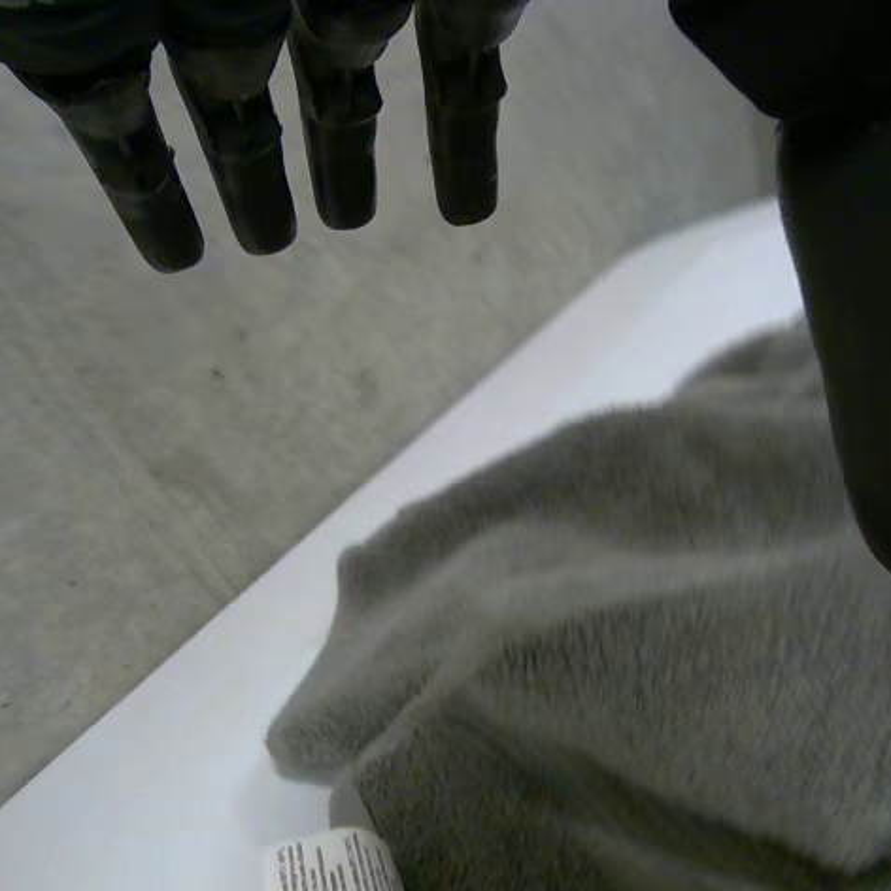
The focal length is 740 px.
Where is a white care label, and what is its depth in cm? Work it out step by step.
Location: (340, 867)
Opposite edges: (267, 867), (395, 867)
Span in the image = 395 − 267 = 128 px
Real span ≈ 3.6 cm
Depth = focal length × real span ÷ span in the image = 740 × 3.6 ÷ 128 = 20.8 cm
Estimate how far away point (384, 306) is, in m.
0.700
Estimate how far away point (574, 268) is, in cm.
87.4
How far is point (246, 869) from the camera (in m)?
0.319
